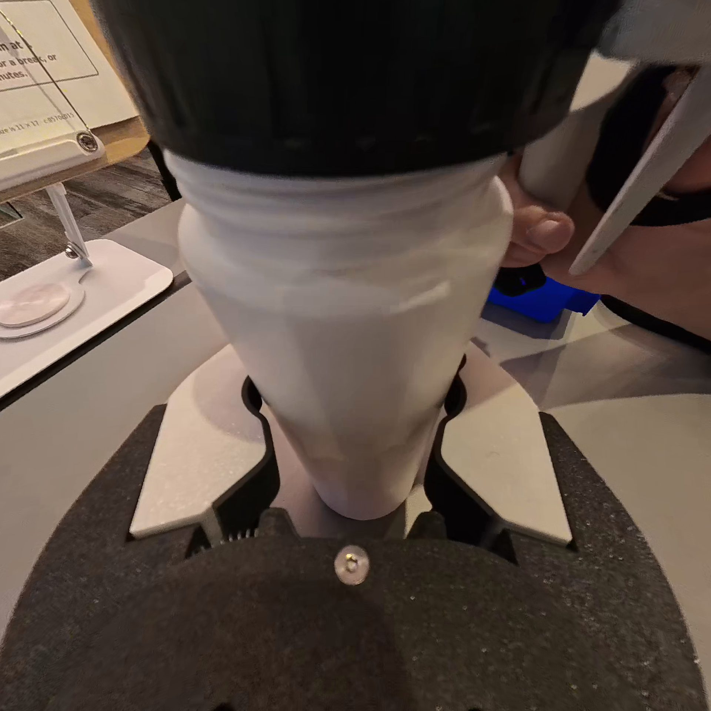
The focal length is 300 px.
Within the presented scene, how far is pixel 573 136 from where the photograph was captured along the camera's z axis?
9.3 cm

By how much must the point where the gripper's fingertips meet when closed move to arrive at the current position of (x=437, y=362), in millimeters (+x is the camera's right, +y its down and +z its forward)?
(20, 9, -75)

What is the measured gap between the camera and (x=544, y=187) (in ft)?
0.352

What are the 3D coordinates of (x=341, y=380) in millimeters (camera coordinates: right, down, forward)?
(-3, 6, 65)

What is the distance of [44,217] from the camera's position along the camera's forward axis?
187.9cm

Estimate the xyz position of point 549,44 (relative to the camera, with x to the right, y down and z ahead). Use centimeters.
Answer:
(2.1, -3.3, 3.2)

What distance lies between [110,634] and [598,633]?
0.072m

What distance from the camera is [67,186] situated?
2154 millimetres

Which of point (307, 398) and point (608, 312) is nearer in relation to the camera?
point (307, 398)

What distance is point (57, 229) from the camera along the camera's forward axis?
5.875ft

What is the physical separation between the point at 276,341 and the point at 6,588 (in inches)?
10.02

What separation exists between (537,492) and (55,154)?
32.6cm

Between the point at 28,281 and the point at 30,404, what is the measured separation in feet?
0.575

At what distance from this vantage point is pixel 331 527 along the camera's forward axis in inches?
7.39

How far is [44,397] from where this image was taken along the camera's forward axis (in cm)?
24.7

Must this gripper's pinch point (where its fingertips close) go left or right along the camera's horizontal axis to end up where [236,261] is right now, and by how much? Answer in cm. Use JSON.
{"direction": "left", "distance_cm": 1.9}

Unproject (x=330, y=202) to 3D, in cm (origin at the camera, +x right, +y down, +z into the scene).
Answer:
(-0.3, -2.1, 4.0)

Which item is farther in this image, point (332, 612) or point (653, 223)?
point (653, 223)

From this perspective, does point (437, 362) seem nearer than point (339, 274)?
No

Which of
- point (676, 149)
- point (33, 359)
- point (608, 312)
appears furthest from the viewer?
point (608, 312)

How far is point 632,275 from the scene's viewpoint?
0.146 meters

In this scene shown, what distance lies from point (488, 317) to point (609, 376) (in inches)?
4.35

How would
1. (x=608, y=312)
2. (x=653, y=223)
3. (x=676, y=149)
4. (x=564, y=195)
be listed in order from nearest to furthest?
(x=676, y=149)
(x=653, y=223)
(x=564, y=195)
(x=608, y=312)

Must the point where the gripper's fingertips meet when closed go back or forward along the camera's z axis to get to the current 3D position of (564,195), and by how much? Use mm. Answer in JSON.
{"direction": "back", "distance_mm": 38}

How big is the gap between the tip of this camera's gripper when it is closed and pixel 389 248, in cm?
9.9

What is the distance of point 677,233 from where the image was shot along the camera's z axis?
120 millimetres

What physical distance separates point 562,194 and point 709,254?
84 millimetres
